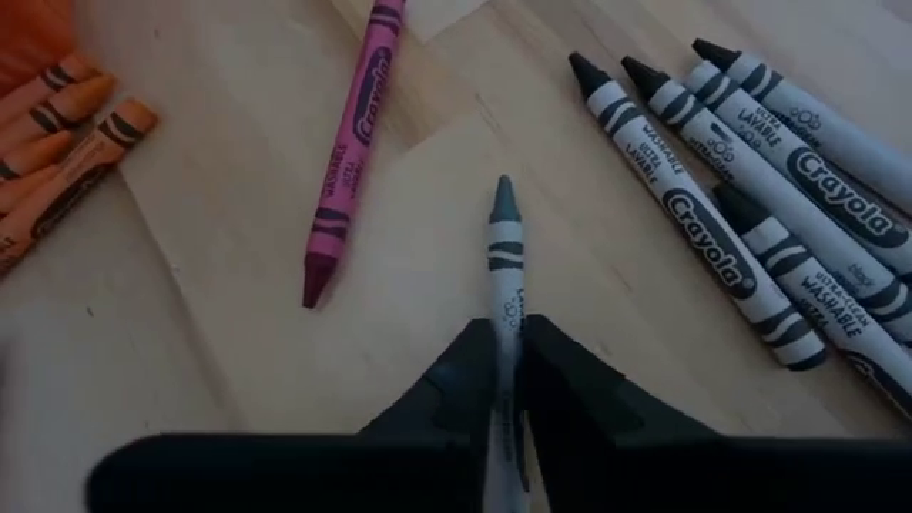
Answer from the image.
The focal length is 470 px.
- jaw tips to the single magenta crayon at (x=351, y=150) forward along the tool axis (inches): 1
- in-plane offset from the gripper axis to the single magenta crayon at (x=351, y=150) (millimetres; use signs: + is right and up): (-39, 40)
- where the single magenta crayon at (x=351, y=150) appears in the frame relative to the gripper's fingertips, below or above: above
